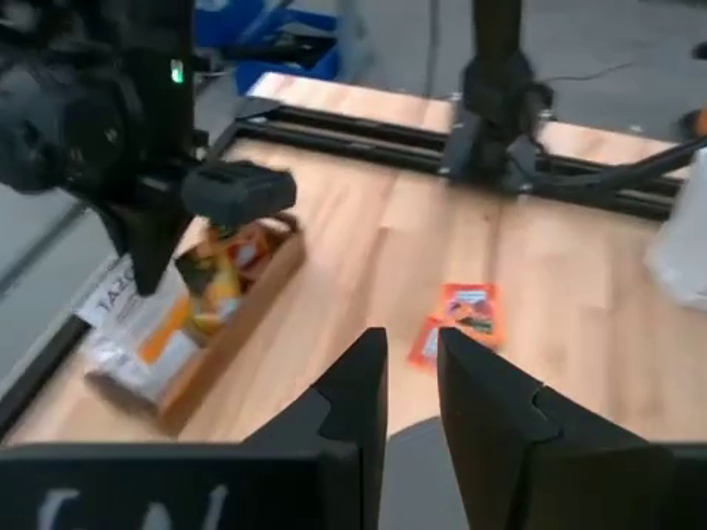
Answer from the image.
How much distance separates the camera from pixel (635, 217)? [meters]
0.605 m

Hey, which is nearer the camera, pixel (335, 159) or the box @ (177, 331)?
the box @ (177, 331)

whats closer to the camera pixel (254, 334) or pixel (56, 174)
pixel (56, 174)

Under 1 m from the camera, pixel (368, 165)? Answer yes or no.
yes

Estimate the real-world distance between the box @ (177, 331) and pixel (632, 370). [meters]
0.445 m

